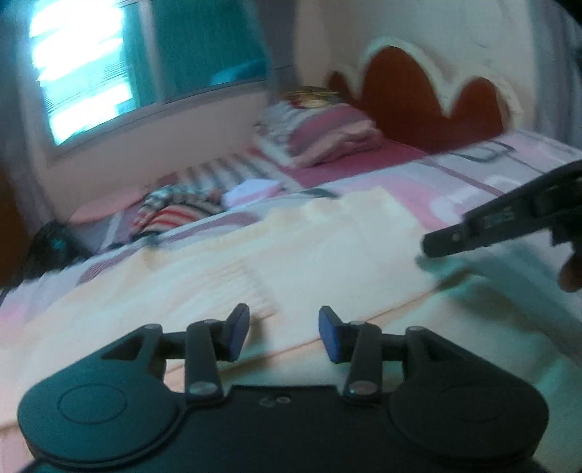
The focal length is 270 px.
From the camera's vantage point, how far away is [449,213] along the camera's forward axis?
270 mm

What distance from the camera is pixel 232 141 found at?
1.712 metres

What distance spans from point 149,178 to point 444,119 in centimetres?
174.4

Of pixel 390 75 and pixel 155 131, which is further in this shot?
pixel 155 131

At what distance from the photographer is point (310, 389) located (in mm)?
62

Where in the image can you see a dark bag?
[50, 247]

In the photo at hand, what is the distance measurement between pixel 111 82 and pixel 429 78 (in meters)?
1.909

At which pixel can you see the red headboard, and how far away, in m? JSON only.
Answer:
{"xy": [418, 98], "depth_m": 1.102}

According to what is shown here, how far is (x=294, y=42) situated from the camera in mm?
1515

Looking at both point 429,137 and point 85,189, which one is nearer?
point 429,137

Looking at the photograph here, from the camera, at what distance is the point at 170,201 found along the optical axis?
0.738 metres

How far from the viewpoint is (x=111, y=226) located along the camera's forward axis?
112.9 centimetres

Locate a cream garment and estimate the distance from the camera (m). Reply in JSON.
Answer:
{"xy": [291, 254], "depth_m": 0.245}

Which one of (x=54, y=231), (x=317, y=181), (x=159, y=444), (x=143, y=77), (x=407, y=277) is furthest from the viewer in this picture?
(x=143, y=77)

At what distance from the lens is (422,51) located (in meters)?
0.940

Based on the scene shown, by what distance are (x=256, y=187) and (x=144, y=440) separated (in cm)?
102.0

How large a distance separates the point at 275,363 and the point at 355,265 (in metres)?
0.106

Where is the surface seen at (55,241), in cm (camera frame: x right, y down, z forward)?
(-66.1, -1.7, 56.8)

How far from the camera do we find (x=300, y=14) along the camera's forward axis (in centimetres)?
142.3

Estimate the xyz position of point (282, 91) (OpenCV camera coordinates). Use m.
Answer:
(-0.029, -1.065, 1.650)
